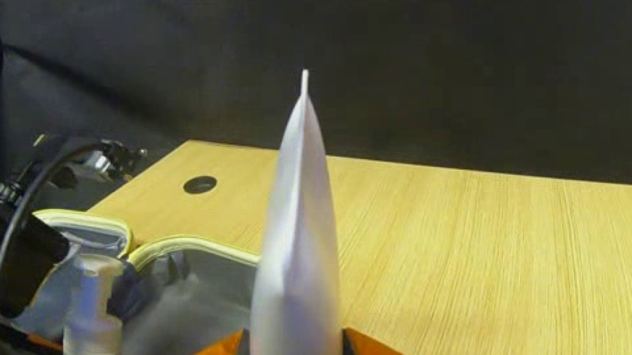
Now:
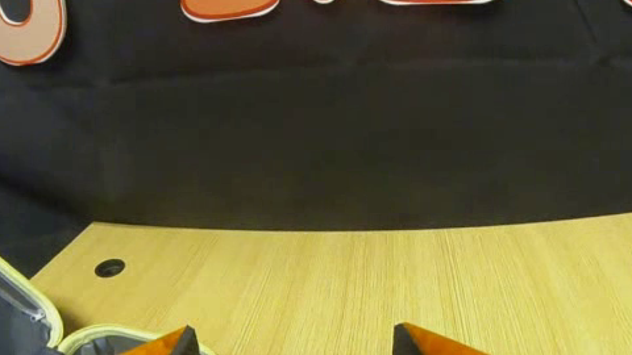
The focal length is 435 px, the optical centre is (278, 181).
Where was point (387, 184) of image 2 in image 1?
[513, 119]
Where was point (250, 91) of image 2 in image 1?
[378, 0]
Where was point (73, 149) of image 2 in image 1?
[179, 58]
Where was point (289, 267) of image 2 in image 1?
[397, 199]
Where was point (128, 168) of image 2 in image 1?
[236, 81]
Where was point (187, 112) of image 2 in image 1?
[307, 20]
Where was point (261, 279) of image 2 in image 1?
[365, 208]
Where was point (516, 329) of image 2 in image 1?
[629, 294]
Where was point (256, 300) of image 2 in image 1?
[357, 229]
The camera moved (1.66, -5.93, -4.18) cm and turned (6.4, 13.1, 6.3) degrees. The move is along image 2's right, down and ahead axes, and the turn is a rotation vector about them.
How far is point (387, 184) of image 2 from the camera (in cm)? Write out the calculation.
Same point in image 1: (513, 119)
Lens distortion: too large to triangulate
Estimated depth ≈ 58.3 cm
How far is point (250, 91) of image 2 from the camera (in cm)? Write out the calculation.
Same point in image 1: (378, 0)
Lens distortion: too large to triangulate
Estimated depth ≈ 52.1 cm
